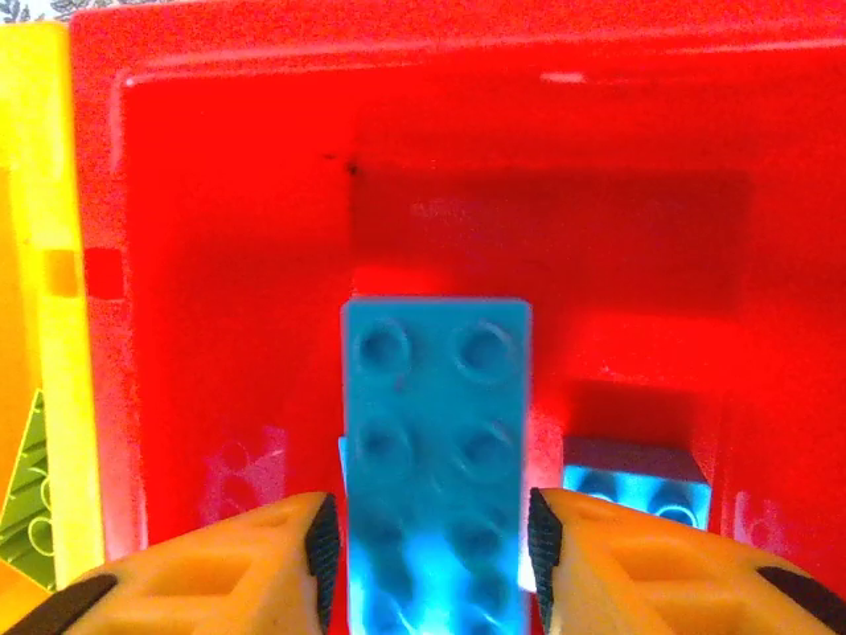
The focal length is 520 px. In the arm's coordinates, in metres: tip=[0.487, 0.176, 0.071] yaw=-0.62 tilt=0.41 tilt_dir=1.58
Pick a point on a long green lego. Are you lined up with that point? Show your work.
Long green lego: pixel (24, 519)
Going straight down, the gripper lands at: (433, 513)
Offset right in the picture ≈ -0.139 m
Offset up in the picture ≈ -0.032 m
Picture right, in the arm's axes = (cos(yaw), sin(yaw)) = (cos(-0.62), sin(-0.62)) = (0.814, -0.581)
Picture up, in the arm's axes = (-sin(yaw), cos(yaw)) = (0.581, 0.814)
Move = offset right * picture right + offset up * picture up = -0.139 * (0.814, -0.581) + (-0.032) * (0.581, 0.814) = (-0.132, 0.055) m
New position = tip + move = (0.487, 0.176) + (-0.132, 0.055) = (0.355, 0.231) m
Length of the move = sqrt((-0.132)^2 + 0.055^2) = 0.143 m
Lined up (within 0.02 m)? 0.143 >= 0.02, so no
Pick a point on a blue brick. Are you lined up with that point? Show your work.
Blue brick: pixel (436, 369)
Going straight down, the gripper lands at: (433, 513)
Offset right in the picture ≈ 0.003 m
Offset up in the picture ≈ 0.029 m
Picture right, in the arm's axes = (cos(yaw), sin(yaw)) = (cos(-0.62), sin(-0.62)) = (0.814, -0.581)
Picture up, in the arm's axes = (-sin(yaw), cos(yaw)) = (0.581, 0.814)
Move = offset right * picture right + offset up * picture up = 0.003 * (0.814, -0.581) + 0.029 * (0.581, 0.814) = (0.019, 0.022) m
New position = tip + move = (0.487, 0.176) + (0.019, 0.022) = (0.506, 0.198) m
Length of the move = sqrt(0.019^2 + 0.022^2) = 0.029 m
Lined up (within 0.02 m)? 0.029 >= 0.02, so no
